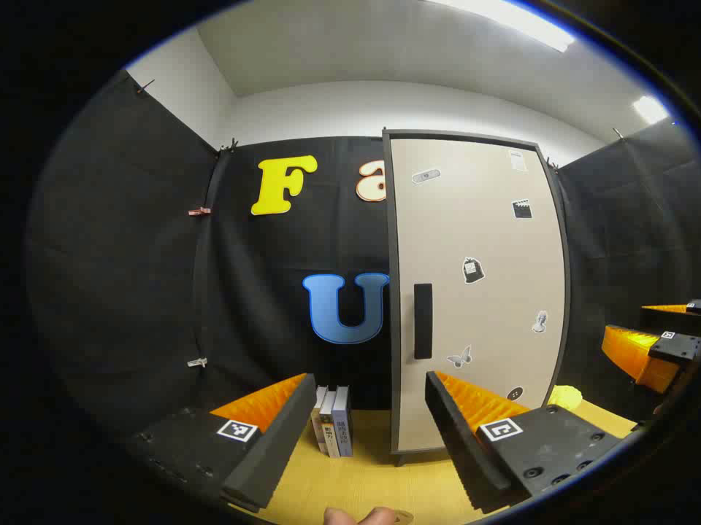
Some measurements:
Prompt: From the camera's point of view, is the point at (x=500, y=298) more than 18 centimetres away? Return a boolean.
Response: True

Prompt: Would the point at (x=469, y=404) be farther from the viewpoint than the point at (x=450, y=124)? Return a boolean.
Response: False

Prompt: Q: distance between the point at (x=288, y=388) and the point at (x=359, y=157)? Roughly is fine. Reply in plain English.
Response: Close to 106 centimetres.

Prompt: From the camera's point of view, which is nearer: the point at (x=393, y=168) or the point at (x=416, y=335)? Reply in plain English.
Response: The point at (x=416, y=335) is closer.

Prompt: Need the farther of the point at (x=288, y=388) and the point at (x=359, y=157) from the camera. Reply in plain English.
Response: Probably the point at (x=359, y=157).

